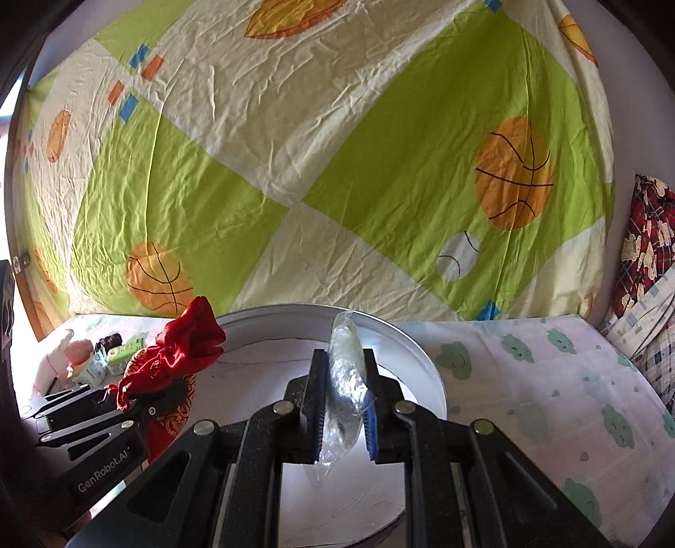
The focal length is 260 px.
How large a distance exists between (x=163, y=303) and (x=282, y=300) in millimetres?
222

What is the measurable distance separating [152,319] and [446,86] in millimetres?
601

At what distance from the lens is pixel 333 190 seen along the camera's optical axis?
295 millimetres

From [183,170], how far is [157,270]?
0.541 feet

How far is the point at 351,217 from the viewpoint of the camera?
1.045ft

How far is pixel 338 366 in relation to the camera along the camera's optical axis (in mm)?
105

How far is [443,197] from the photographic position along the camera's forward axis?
0.972 ft

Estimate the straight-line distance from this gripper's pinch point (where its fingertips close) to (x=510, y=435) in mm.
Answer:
186

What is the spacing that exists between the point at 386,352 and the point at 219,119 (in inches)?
13.28

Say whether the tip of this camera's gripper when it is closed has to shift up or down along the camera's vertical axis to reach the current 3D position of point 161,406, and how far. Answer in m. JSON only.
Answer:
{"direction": "down", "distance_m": 0.030}

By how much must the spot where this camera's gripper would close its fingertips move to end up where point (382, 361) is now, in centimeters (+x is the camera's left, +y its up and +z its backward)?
(-4.4, -4.2, -14.6)

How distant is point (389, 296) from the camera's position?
0.361 meters

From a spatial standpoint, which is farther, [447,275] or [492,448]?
[447,275]

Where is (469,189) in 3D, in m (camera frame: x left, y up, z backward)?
(-0.165, 0.130, -0.285)

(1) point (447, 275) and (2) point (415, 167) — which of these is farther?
(1) point (447, 275)

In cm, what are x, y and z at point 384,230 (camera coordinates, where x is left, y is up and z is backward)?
(-5.6, 7.7, -32.5)

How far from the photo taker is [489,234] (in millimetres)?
303

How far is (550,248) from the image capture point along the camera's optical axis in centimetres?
29.5

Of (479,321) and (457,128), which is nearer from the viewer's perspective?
(457,128)

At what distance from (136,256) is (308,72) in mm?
366

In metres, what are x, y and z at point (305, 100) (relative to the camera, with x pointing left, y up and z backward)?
(0.040, 0.217, -0.237)

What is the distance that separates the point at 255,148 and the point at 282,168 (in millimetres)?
42

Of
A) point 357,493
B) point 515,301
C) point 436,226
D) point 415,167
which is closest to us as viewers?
point 357,493

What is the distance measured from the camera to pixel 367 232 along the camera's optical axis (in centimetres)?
32.8

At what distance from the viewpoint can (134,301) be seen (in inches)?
14.67

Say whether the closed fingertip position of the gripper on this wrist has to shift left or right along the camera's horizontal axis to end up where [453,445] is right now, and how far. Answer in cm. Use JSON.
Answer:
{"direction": "right", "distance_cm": 3.4}

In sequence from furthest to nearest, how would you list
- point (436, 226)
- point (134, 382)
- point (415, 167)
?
point (436, 226), point (415, 167), point (134, 382)
